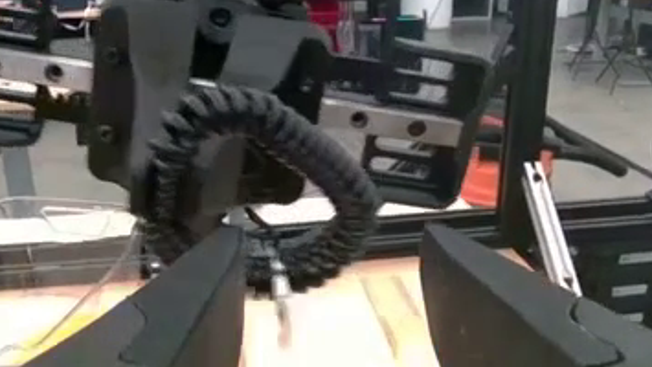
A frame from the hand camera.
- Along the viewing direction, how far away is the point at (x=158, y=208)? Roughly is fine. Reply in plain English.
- Looks like 125 mm.
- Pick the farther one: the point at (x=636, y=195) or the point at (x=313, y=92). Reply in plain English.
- The point at (x=636, y=195).
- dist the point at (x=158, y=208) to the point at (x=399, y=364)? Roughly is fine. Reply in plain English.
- They're about 463 mm apart.
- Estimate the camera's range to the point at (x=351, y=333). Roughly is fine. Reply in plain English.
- Close to 590 mm.
